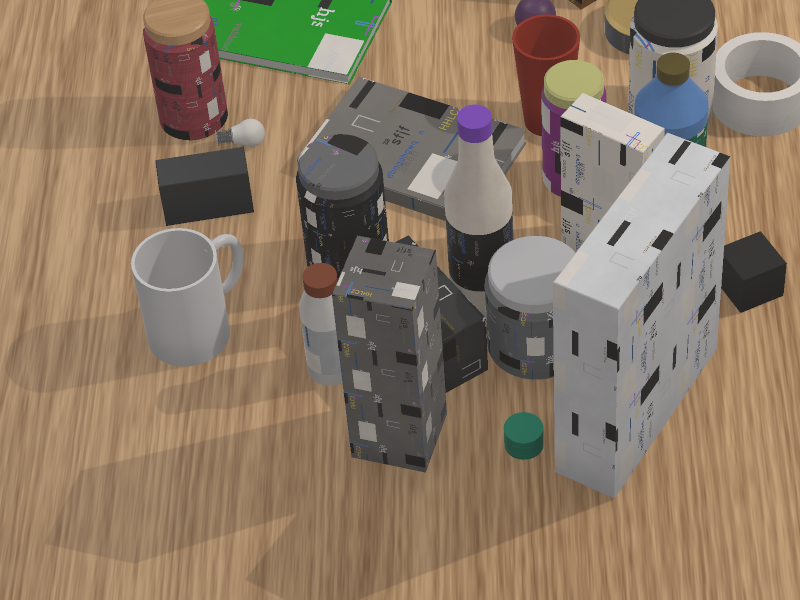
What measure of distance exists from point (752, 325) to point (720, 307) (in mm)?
36

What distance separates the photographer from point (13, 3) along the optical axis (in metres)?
2.425

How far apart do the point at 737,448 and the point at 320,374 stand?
1.235ft

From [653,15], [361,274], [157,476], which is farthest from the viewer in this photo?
[653,15]

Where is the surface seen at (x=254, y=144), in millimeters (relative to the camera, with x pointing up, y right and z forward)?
(154, -144, 2246)

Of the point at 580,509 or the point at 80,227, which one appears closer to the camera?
the point at 580,509

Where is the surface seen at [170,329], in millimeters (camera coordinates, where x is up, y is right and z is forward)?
(-26, -206, 2035)

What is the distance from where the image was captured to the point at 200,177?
7.072ft

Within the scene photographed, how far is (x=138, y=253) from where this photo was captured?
203.2cm

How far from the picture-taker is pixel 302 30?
2.350m

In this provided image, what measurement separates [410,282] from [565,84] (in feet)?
1.158

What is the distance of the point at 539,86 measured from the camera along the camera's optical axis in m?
2.186

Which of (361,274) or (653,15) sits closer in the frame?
(361,274)

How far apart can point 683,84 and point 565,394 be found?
357mm

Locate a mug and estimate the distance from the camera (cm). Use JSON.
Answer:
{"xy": [191, 309], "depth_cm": 201.8}

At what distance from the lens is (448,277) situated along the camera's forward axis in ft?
6.976

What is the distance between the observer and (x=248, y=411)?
6.670ft

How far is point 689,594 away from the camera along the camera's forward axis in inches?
73.86
